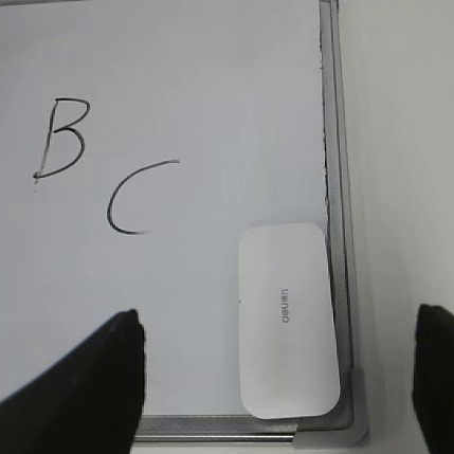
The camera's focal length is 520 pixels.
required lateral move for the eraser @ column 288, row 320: right
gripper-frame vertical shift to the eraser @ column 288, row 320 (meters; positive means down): 0.12
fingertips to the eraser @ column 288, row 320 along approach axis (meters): 0.19
